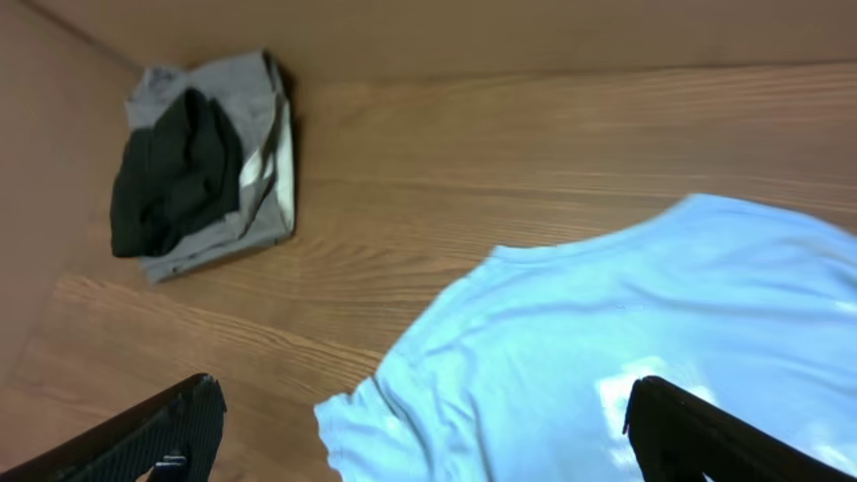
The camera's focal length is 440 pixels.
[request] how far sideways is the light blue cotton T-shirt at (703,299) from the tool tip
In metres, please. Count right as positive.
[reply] 0.251
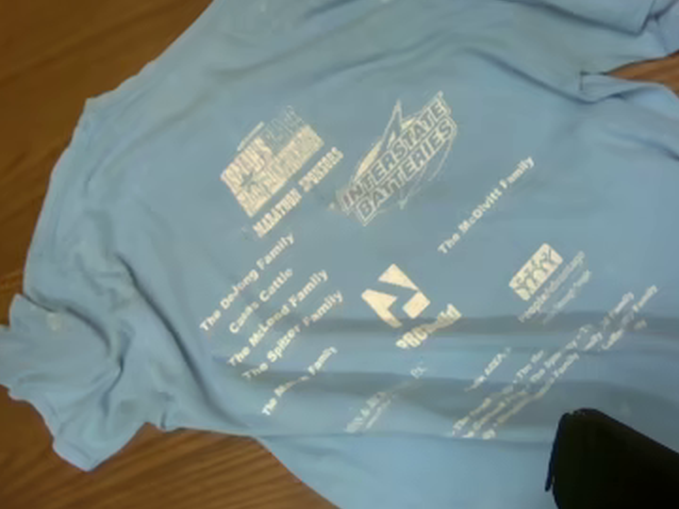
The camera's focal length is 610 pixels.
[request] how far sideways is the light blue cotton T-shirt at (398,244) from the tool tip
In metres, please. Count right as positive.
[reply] 0.101
